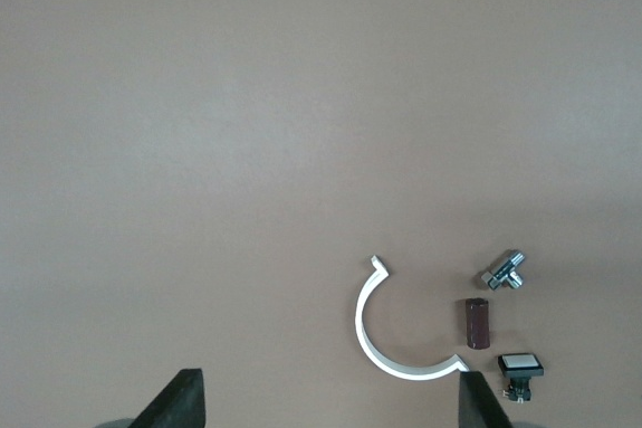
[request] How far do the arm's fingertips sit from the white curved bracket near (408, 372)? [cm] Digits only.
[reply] 44.0
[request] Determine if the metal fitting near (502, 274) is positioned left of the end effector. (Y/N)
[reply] N
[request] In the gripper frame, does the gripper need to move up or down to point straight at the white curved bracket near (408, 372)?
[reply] down
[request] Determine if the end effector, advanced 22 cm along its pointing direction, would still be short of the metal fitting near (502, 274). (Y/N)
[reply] Y
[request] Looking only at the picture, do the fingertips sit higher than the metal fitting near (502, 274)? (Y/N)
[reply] N
